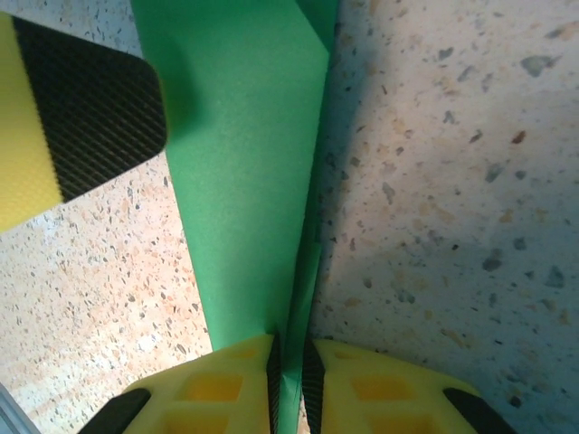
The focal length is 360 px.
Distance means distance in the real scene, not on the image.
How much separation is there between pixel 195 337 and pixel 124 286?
1.62 inches

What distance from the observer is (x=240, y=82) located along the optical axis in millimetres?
77

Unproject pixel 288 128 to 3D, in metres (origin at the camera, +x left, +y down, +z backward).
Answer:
(0.001, -0.020, -0.078)

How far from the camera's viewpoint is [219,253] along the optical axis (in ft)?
0.304

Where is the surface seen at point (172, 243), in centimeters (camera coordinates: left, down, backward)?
(3.9, 0.8, -11.7)

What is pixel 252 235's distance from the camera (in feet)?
0.288

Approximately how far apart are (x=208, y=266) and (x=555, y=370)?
7.8 cm

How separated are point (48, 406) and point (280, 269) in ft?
0.682

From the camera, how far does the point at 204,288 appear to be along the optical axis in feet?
0.326

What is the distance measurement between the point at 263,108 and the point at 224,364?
55 mm

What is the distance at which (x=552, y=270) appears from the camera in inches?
2.40

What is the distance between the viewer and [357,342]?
8.5 cm

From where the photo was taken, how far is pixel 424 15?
0.215 feet

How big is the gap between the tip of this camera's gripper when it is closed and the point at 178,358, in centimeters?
5.5

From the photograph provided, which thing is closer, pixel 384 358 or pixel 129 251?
pixel 384 358

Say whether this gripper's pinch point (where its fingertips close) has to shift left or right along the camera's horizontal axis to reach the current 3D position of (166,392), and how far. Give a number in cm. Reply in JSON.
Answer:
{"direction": "left", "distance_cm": 2.3}

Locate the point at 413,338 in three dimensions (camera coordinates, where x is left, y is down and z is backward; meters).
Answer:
(-0.027, 0.026, -0.077)

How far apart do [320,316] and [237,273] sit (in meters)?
0.024

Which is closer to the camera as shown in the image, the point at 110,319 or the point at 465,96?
the point at 465,96

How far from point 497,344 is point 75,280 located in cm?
16.7

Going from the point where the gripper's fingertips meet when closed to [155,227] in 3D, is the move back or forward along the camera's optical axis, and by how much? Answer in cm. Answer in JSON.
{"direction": "forward", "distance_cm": 2.8}

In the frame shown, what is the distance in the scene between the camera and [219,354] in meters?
0.076

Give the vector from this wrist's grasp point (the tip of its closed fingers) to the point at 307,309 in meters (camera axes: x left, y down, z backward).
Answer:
(-0.003, -0.013, 0.005)

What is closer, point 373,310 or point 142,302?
point 373,310

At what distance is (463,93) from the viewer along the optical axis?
0.064 meters
